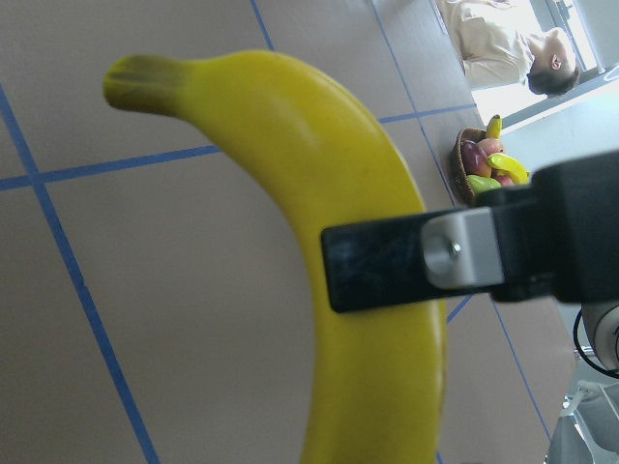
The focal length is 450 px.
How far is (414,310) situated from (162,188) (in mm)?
405

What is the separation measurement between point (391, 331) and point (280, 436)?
424 mm

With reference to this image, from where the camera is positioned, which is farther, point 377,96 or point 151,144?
point 377,96

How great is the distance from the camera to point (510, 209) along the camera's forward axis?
0.379 feet

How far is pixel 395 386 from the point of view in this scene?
136 mm

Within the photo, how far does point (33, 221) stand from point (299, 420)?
35.4 cm

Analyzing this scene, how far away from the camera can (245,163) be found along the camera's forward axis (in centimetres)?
15.1

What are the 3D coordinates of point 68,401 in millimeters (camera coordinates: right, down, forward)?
(-199, 138, 368)

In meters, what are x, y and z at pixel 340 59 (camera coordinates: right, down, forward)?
(0.058, -0.320, 0.823)

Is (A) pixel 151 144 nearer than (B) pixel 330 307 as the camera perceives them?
No

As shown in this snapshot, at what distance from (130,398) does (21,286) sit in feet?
0.439

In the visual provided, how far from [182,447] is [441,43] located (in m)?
1.173

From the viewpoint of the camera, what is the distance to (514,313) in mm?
1060

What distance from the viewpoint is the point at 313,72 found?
145 mm

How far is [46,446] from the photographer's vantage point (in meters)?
0.350

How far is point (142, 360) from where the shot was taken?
421 millimetres

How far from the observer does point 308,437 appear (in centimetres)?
14.7

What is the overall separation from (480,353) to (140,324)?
698mm

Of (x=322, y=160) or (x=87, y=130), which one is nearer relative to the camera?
(x=322, y=160)

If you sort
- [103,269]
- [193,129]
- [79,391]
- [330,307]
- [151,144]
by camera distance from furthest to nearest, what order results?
[193,129] > [151,144] > [103,269] > [79,391] > [330,307]

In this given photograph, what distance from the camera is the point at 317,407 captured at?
14.4 centimetres

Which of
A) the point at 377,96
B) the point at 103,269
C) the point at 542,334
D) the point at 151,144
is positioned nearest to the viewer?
the point at 103,269

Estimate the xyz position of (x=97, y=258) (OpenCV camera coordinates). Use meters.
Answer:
(-0.197, 0.023, 0.417)
